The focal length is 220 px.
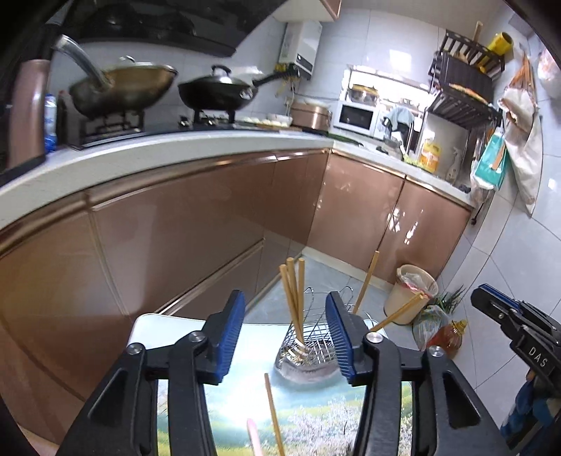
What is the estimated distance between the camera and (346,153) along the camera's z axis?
1094 mm

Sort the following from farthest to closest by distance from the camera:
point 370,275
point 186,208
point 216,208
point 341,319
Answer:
point 216,208, point 186,208, point 370,275, point 341,319

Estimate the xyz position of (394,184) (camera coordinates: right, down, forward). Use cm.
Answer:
(58.6, -28.9, 102.6)

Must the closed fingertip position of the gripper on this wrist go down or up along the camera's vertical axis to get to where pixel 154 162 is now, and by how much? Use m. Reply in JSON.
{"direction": "up", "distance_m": 0.162}

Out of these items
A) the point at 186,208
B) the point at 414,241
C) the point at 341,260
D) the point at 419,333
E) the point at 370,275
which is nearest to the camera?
the point at 370,275

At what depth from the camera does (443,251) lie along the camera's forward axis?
39.73 inches

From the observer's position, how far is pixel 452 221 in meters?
0.92

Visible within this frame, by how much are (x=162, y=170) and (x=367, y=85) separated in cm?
171.3

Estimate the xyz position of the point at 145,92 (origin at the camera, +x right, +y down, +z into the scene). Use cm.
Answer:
(-33.3, -35.1, 34.7)

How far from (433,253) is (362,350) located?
1285mm

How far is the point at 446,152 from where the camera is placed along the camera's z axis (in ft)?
3.80

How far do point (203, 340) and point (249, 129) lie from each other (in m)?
0.68

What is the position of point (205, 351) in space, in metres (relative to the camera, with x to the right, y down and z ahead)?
(-0.030, 0.043, 0.070)

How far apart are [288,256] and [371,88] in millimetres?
1417

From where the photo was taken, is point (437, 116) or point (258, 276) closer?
point (258, 276)

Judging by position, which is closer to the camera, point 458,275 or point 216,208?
point 216,208

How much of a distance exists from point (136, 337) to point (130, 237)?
0.20m

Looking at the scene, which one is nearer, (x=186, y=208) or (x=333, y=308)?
(x=333, y=308)

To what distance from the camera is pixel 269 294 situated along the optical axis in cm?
113.7

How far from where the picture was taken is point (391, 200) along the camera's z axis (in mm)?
1068

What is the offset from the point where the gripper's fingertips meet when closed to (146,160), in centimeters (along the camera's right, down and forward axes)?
(-22.4, -16.1, 15.0)

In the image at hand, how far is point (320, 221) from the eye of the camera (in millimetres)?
1335

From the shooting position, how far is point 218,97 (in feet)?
1.94

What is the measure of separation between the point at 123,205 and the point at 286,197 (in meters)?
0.65

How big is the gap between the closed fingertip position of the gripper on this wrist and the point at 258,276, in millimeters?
817

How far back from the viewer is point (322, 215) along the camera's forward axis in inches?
51.72

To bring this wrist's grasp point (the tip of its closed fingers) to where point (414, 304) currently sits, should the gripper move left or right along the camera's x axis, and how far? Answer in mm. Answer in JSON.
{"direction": "right", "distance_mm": 179}
